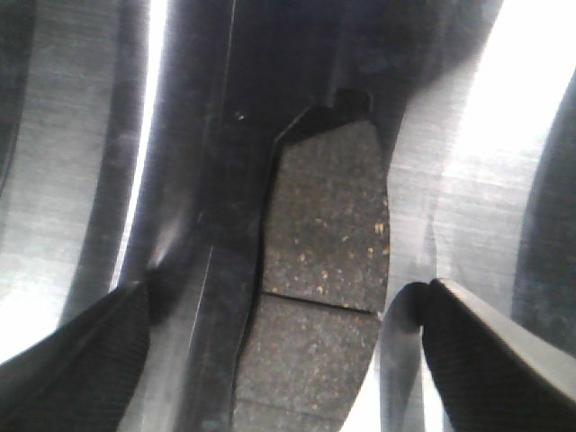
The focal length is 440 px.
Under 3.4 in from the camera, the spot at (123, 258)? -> No
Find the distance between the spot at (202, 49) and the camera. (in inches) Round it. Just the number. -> 5
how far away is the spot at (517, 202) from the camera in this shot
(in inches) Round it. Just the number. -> 5
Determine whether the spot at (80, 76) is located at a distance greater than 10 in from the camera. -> No
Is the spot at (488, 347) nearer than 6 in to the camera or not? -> Yes
